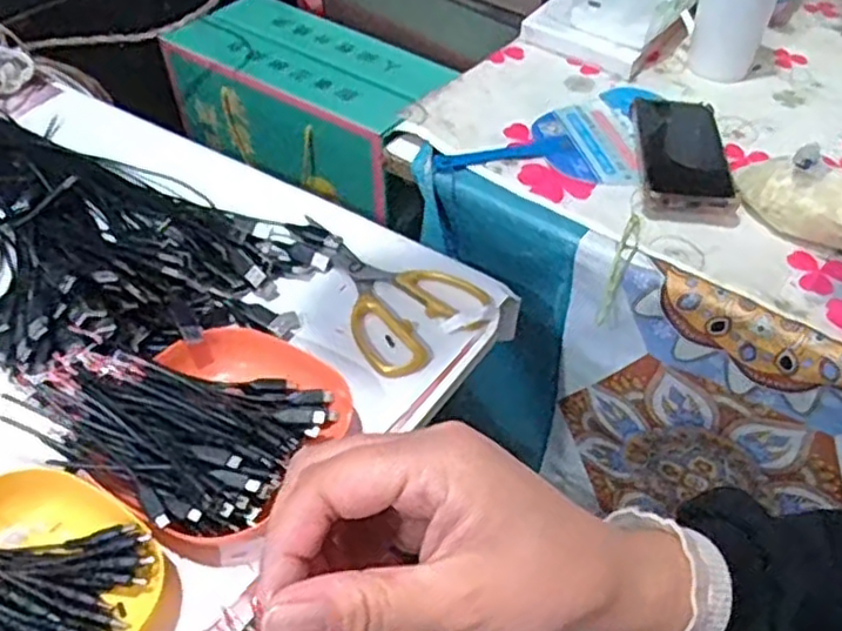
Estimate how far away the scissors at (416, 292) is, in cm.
58.4
